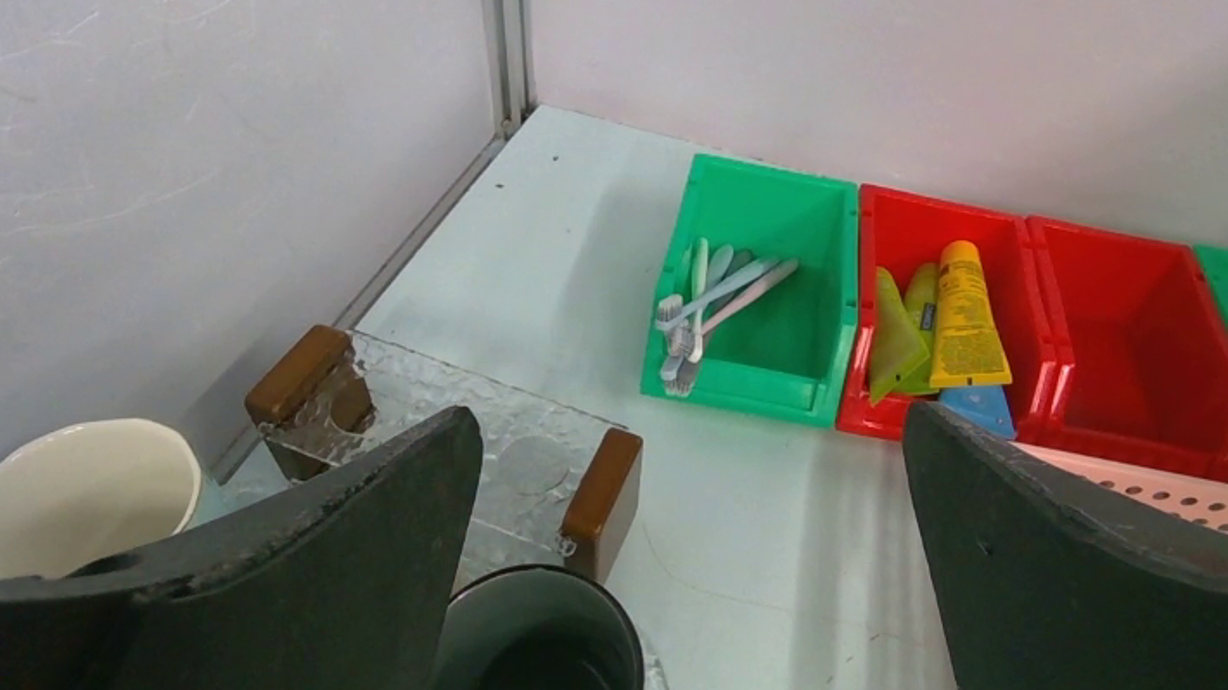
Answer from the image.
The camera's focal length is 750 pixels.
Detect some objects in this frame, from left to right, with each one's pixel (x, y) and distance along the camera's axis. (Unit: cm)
- clear tray wooden handles: [559, 483], 36.2 cm
- green plastic bin: [786, 355], 52.1 cm
- red plastic bin: [900, 232], 54.2 cm
- yellow tube: [967, 351], 45.3 cm

